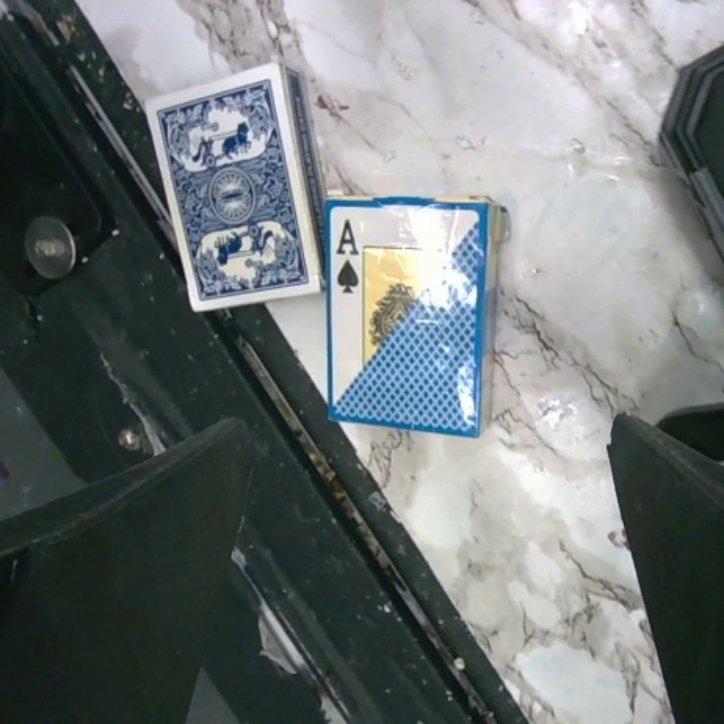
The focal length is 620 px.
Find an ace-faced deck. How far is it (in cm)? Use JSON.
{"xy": [409, 314], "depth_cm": 23.6}
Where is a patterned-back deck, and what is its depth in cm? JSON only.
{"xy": [234, 184], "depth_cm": 24.9}
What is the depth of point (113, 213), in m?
0.291
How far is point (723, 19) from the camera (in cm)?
20.6
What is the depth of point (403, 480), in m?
0.277
